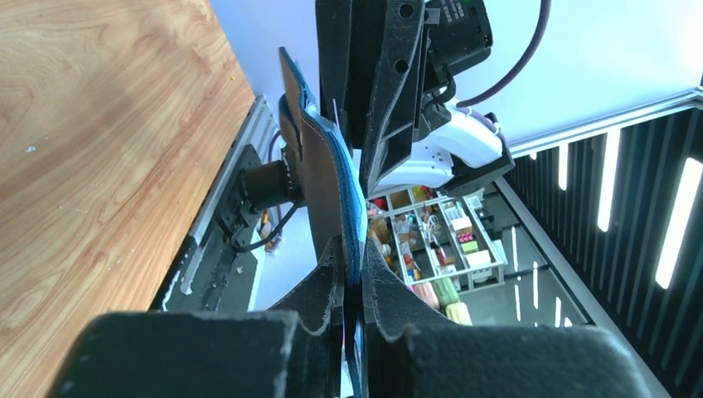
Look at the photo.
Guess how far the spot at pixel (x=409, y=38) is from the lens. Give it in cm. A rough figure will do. I'd estimate 21 cm.
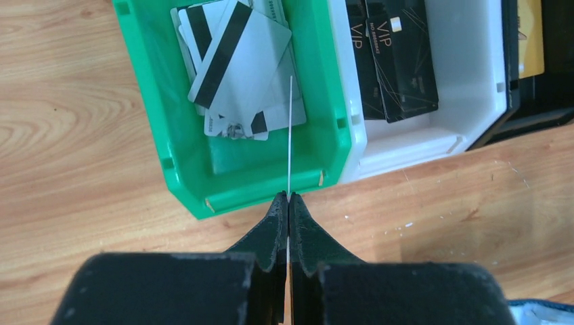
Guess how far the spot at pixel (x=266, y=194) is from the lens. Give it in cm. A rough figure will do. I'd estimate 23 cm.
